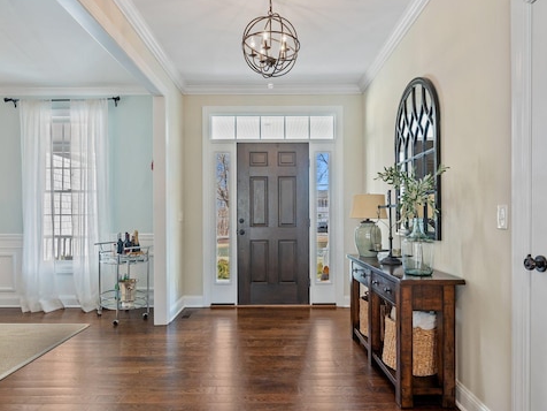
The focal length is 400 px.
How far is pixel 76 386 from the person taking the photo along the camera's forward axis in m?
2.72

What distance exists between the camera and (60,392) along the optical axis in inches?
104

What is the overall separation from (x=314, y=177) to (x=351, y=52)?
1578 mm

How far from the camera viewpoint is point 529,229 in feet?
5.90

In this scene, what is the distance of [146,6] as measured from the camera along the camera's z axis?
319cm

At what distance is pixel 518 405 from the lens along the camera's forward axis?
6.01 feet

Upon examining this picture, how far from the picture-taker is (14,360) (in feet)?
10.4

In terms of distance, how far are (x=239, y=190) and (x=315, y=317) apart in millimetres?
1804

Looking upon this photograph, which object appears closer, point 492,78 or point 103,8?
point 492,78

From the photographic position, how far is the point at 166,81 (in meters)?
4.36

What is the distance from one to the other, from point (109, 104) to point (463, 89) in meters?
4.14

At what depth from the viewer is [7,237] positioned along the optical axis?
5013mm

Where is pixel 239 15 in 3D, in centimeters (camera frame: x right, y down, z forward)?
(-28, -155, 334)

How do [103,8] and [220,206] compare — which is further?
[220,206]

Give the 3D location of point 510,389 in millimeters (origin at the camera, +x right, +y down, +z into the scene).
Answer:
(1137, 882, 1911)

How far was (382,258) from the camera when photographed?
3465mm

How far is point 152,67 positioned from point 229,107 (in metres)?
1.35

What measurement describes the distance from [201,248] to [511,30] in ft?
13.1

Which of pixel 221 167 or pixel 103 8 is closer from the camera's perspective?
pixel 103 8

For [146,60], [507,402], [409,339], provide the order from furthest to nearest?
1. [146,60]
2. [409,339]
3. [507,402]

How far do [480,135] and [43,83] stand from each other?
4.82 m

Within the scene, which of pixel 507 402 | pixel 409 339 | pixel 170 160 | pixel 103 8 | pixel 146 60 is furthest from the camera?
pixel 170 160

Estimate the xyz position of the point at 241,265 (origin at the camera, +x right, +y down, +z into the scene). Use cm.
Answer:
(-40, 76, 510)
